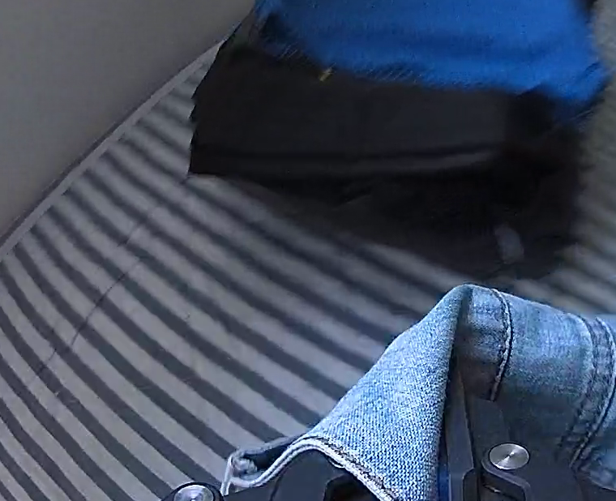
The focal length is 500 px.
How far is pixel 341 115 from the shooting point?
271 millimetres

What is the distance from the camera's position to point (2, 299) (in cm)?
35.3

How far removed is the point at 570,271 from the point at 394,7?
223mm

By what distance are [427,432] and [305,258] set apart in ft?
0.843

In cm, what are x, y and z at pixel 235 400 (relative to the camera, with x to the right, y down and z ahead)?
(-4.7, 9.0, 29.5)

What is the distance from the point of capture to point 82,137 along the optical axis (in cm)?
43.2

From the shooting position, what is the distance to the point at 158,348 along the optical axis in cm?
31.8

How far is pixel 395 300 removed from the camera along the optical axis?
0.317 meters

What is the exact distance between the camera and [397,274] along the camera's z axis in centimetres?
32.6

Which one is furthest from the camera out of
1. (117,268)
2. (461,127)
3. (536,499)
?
(117,268)

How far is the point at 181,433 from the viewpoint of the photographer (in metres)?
0.287

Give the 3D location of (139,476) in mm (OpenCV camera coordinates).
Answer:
(-110, 136, 274)

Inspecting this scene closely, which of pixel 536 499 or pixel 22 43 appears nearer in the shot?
pixel 536 499

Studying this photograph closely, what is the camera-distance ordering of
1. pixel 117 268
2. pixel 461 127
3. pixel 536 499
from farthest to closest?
pixel 117 268 → pixel 461 127 → pixel 536 499

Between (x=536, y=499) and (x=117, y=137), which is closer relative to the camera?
(x=536, y=499)

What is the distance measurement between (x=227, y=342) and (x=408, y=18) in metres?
0.238

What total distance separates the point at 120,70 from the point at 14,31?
0.124 m

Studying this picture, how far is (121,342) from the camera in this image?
323 millimetres

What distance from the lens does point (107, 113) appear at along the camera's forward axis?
444 millimetres

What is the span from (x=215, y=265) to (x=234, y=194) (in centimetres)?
6.2

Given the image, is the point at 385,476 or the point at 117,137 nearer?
the point at 385,476

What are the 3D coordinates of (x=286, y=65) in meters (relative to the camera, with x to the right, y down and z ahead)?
(-0.017, -0.113, 0.294)

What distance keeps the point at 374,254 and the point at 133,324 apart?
0.572 feet
